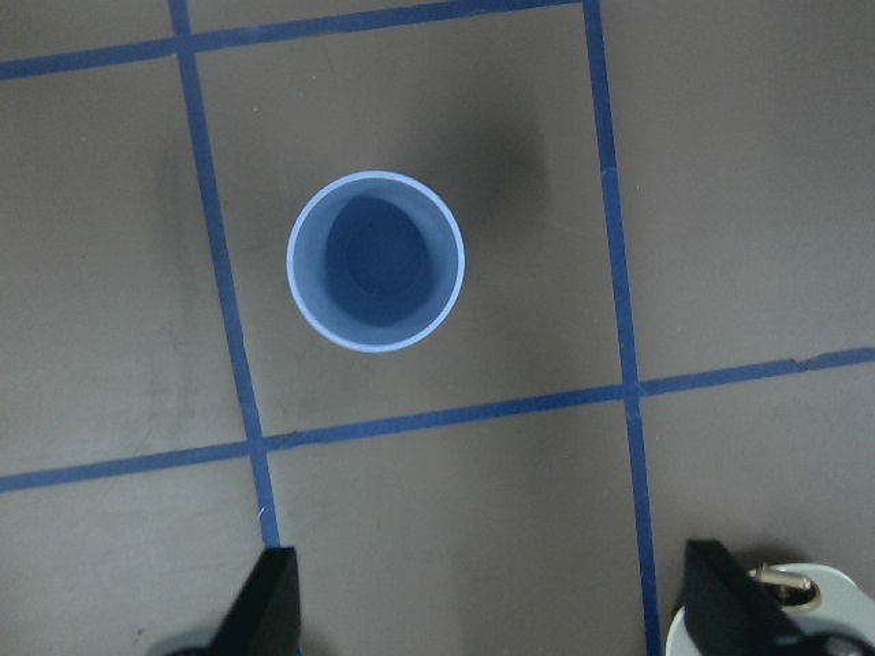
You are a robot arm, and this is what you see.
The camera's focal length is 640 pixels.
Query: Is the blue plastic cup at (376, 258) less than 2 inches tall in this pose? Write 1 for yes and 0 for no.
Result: 0
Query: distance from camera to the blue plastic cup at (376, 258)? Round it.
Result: Roughly 15 inches.
